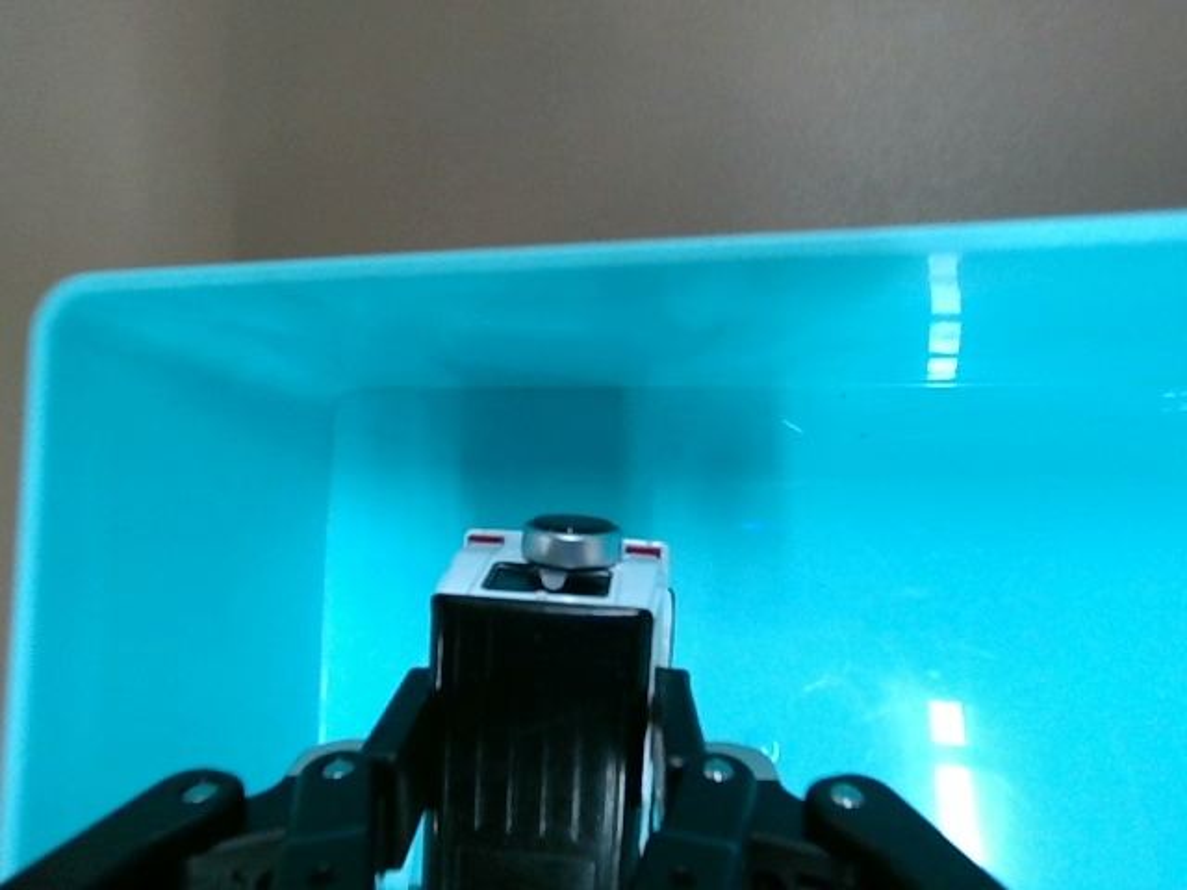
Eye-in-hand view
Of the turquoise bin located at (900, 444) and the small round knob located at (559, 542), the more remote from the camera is the turquoise bin.
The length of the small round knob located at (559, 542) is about 0.02 m.
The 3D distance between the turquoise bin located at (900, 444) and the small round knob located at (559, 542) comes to 0.14 m.
